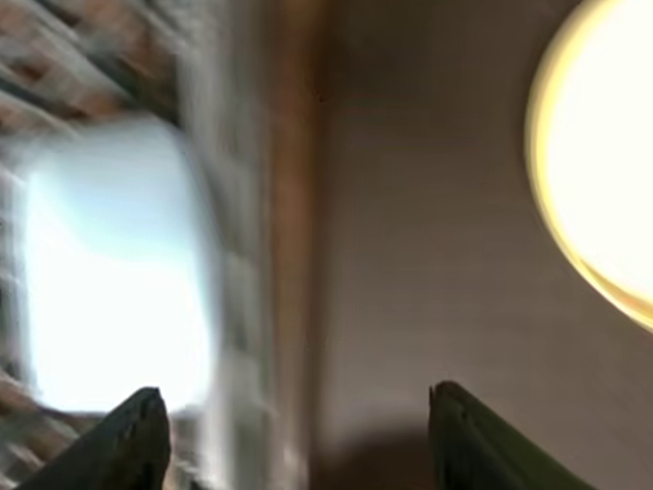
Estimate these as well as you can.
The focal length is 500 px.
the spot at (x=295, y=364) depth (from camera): 264 mm
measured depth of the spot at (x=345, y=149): 264 mm
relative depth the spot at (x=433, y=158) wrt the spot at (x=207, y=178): 99 mm
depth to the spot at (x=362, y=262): 264 mm
